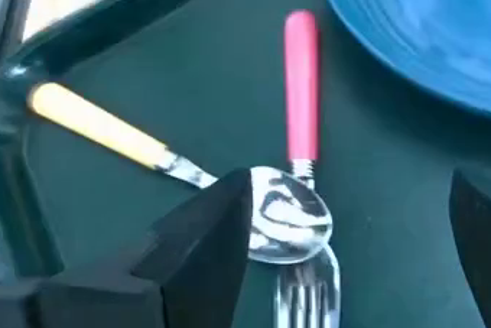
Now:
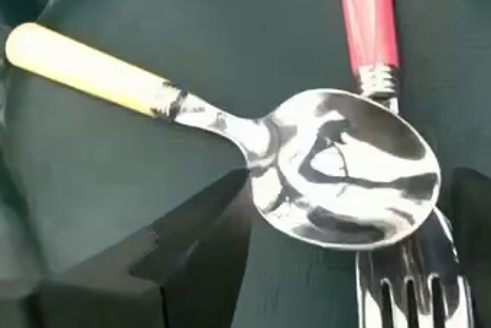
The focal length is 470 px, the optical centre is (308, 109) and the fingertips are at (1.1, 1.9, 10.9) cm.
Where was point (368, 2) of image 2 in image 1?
[304, 116]
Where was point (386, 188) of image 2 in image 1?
[304, 229]
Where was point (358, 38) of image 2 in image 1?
[295, 139]
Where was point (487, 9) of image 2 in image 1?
[370, 136]
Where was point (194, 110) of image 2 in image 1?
[183, 168]
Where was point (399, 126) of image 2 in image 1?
[313, 196]
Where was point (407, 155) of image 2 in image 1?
[316, 214]
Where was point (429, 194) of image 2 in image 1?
[324, 237]
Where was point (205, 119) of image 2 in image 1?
[189, 175]
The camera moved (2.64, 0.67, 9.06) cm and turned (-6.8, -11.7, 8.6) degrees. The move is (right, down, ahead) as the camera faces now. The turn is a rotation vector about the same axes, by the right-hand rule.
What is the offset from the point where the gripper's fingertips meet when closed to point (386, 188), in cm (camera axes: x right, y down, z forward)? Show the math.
Same point in image 1: (304, 229)
Lens distortion: small
With the camera's turn undone = (304, 229) rotated by (6.8, 11.7, -8.6) degrees = (414, 165)
Shift in x = 414 - 386 = 28 px
Pixels from centre = 414 - 308 = 106 px
Depth = (focal length * move right - pixels from centre * move ahead) / shift = (470 * 2.64 - 106 * 9.06) / 28 = (1240.8 - 960.36) / 28 = 280.44 / 28 = 10.0 cm
Right of the camera = (x - centre x) * depth / focal length = (386 - 308) * 10.0 / 470 = 1.7 cm
Down from the camera = (y - centre y) * depth / focal length = (188 - 109) * 10.0 / 470 = 1.7 cm
From the fingertips = (right, down, depth) - fingertips = (1.7, 1.7, 10.0) - (1.1, 1.9, 10.9) = (0.6, -0.2, -0.9) cm
Between the fingers? yes
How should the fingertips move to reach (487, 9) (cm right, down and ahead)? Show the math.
Same point in image 1: (370, 136)
Lens distortion: small
With the camera's turn undone = (370, 136) rotated by (6.8, 11.7, -8.6) degrees = (471, 63)
Shift in y = 63 - 9 = 54 px
Pixels from centre = 63 - 109 = -46 px
Depth = (focal length * move down - pixels from centre * move ahead) / shift = (470 * 0.67 - (-46) * 9.06) / 54 = (314.9 - (-416.76)) / 54 = 731.66 / 54 = 13.5 cm
Right of the camera = (x - centre x) * depth / focal length = (487 - 308) * 13.5 / 470 = 5.1 cm
Down from the camera = (y - centre y) * depth / focal length = (9 - 109) * 13.5 / 470 = -2.9 cm
From the fingertips = (right, down, depth) - fingertips = (5.1, -2.9, 13.5) - (1.1, 1.9, 10.9) = (4.0, -4.8, 2.6) cm
Between the fingers? no
